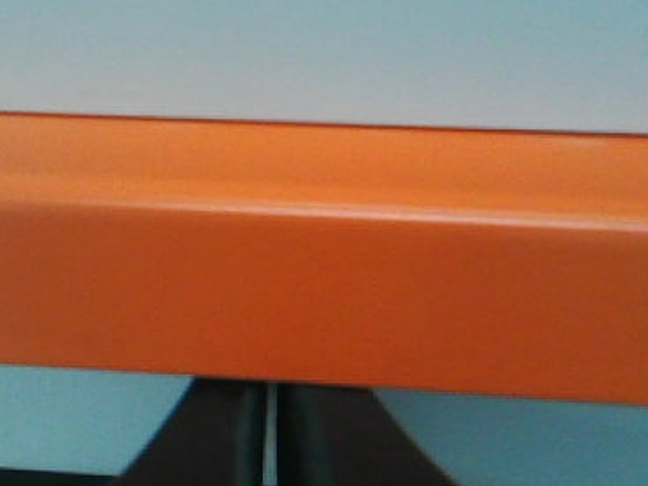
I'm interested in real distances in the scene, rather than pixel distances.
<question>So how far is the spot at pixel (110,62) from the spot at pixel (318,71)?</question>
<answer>It's about 2.8 cm.</answer>
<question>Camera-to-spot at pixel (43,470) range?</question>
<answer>I'd estimate 16.1 cm.</answer>
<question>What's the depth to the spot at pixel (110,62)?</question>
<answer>About 11.6 cm from the camera.</answer>
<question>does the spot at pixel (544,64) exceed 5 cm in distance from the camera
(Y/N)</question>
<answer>Y</answer>
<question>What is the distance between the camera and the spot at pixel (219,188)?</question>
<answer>The spot at pixel (219,188) sits about 10.6 cm away.</answer>
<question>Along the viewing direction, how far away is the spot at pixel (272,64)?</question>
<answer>Its depth is about 11.5 cm.</answer>
